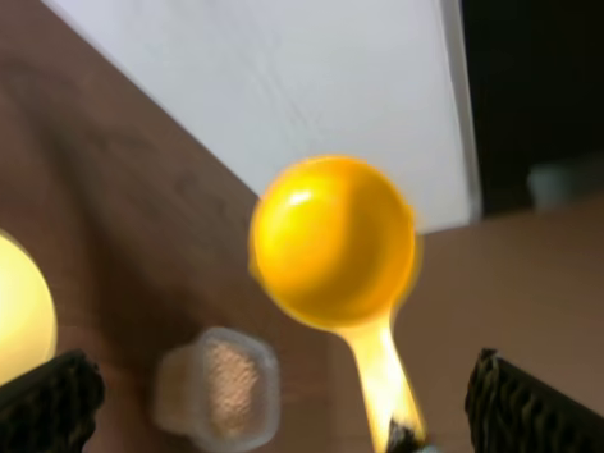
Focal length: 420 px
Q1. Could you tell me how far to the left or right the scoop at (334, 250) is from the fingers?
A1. 1.9 cm to the right, approximately.

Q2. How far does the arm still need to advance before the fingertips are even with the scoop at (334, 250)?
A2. Around 7.5 cm forward.

